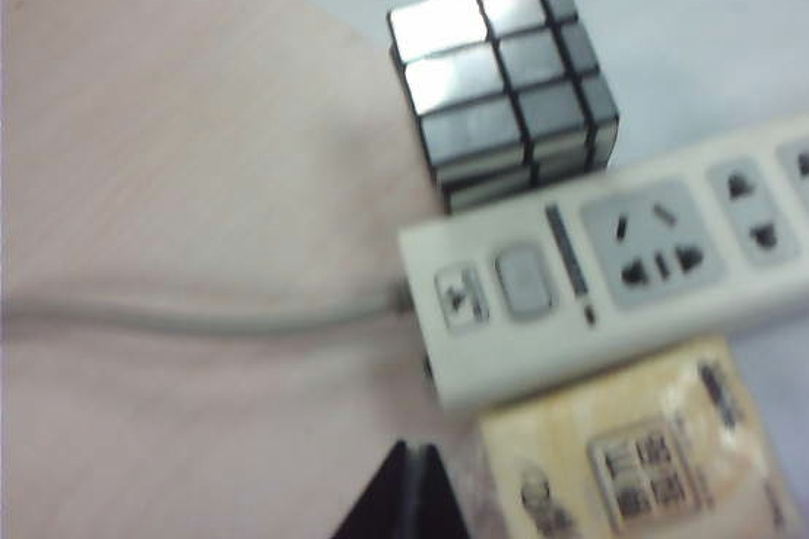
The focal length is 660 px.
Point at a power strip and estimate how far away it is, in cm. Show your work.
Position in the image: (543, 287)
Edges: (662, 156), (713, 330)
Size in the image = sqrt((713 - 662)**2 + (330 - 156)**2) = 181 px
Actual size ~ 5.4 cm
Depth = focal length * actual size / size in the image = 660 * 5.4 / 181 = 19.7 cm
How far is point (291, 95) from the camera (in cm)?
26.3
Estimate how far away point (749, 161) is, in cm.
20.6
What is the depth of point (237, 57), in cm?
27.2
